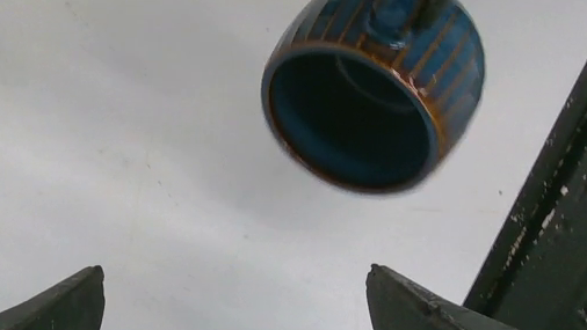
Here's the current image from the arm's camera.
Q: The mug, left of the hand or right of it?
A: Right!
Q: What is the depth value of the mug?
A: Approximately 209 millimetres.
